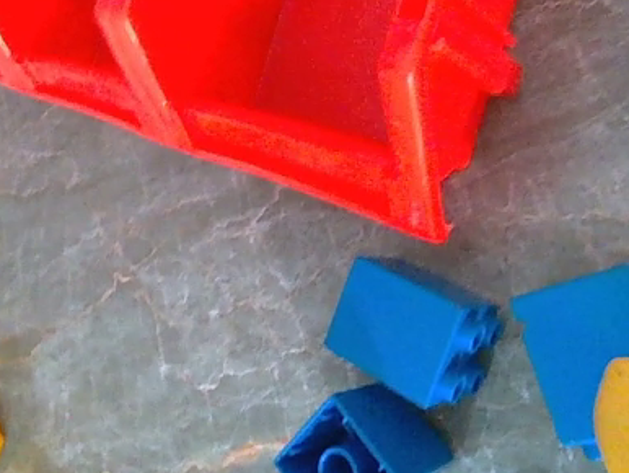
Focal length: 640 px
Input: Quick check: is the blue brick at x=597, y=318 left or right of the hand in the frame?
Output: Right.
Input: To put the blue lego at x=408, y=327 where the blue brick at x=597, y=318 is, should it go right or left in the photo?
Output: Right.
